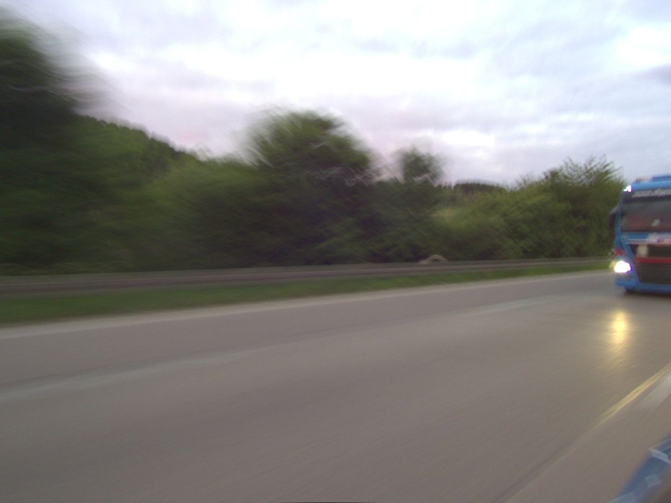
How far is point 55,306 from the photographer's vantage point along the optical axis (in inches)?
314

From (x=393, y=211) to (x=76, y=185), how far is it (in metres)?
15.0

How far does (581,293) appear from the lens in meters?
13.6

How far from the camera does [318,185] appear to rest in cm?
2033

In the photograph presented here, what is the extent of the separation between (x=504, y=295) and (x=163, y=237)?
41.5 ft

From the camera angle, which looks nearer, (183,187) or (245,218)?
(183,187)

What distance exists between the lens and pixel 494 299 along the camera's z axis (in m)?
11.5

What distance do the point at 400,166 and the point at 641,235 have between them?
10483 mm

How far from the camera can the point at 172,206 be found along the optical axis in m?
15.5

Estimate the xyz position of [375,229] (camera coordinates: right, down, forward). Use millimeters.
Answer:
(1961, -1025, 20242)

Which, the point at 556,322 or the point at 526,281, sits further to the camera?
the point at 526,281

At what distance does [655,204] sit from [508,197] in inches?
640

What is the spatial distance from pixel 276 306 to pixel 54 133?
807 cm

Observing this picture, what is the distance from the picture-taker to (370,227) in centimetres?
2057

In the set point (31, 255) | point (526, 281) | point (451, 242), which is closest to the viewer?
point (31, 255)

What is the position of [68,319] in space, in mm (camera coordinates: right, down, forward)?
(-5146, 1252, 7955)

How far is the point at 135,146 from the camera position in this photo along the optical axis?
14090 mm

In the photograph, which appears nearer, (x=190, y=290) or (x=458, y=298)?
(x=190, y=290)

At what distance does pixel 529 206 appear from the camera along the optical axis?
3046cm

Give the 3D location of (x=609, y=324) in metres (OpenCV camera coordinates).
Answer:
(5.26, 1.34, 8.07)

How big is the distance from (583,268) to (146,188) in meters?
25.1

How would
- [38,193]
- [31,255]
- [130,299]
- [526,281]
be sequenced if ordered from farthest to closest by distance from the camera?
1. [526,281]
2. [31,255]
3. [38,193]
4. [130,299]

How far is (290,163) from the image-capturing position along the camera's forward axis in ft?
54.5
